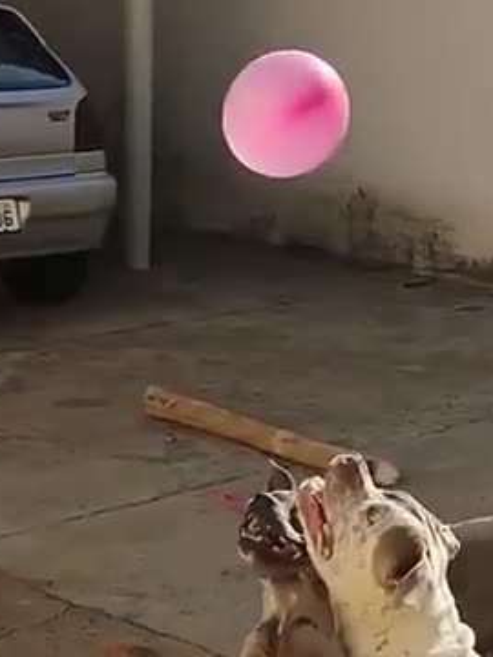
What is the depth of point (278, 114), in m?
3.457
